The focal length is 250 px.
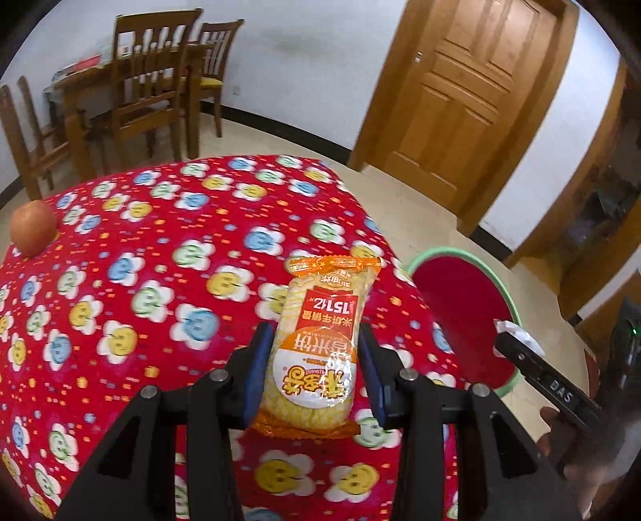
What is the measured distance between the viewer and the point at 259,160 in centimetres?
34.4

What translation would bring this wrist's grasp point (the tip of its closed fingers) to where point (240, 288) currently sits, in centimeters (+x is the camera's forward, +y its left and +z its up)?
(6.9, 6.4, 1.5)

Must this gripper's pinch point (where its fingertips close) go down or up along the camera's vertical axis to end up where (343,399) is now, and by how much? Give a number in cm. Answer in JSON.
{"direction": "down", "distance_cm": 1.8}

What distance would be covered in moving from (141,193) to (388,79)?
150.1cm

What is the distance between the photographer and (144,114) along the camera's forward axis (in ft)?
2.52

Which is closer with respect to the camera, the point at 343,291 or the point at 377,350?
the point at 377,350

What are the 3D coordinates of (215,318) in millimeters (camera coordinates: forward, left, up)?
(178, 80, -42)

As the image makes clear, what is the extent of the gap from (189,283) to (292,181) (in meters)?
0.20

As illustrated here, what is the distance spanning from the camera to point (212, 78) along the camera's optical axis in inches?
46.07

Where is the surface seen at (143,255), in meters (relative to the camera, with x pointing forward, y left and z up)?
(0.195, 0.168, 0.009)

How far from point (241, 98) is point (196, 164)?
1.87 meters

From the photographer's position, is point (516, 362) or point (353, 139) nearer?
point (516, 362)

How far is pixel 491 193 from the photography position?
1205mm

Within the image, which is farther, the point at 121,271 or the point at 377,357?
the point at 121,271

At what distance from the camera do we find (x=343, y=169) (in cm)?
157.9

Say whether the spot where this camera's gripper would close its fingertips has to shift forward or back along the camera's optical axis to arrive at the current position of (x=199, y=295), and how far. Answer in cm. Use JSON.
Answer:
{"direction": "forward", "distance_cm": 5.6}

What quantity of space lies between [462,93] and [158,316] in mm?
1783

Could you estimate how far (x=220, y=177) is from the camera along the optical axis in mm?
299

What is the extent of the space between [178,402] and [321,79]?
177.6cm

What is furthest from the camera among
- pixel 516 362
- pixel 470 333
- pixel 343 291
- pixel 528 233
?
pixel 528 233

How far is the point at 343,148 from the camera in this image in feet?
5.12

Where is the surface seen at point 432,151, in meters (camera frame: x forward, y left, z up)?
(1.438, -0.787, 0.783)

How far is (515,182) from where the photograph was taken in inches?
42.01

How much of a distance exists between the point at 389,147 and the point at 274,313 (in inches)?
68.03

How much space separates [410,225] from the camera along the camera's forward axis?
135.7cm

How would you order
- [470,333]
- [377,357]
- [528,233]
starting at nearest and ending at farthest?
[377,357] < [470,333] < [528,233]

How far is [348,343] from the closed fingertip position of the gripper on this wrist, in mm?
32
